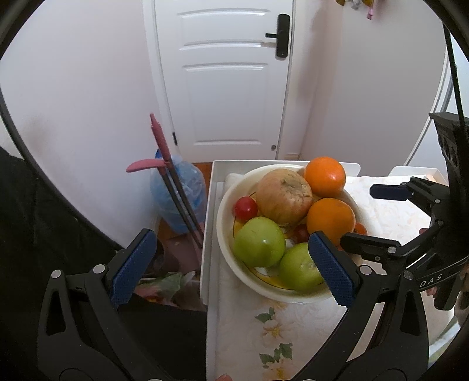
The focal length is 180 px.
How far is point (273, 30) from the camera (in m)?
0.71
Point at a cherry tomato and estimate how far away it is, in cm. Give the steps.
Pixel: (245, 209)
Edge pixels: (233, 214), (255, 203)
Span in the image = sqrt((255 - 233)^2 + (214 - 203)^2) = 25 px
Actual span: about 3.1 cm
Distance = focal length * actual span / span in the image = 180 * 3.1 / 25 = 22.3 cm
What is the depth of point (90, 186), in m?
0.48
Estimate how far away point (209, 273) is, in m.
0.19
